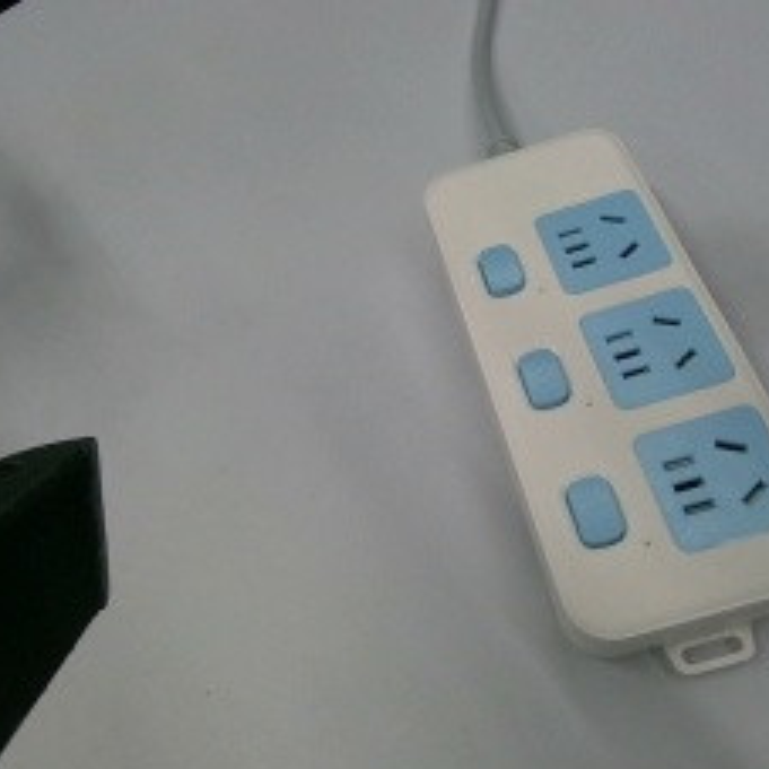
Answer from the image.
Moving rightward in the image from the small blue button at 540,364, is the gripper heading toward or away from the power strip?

Toward

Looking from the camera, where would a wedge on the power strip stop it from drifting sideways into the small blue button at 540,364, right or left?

Left

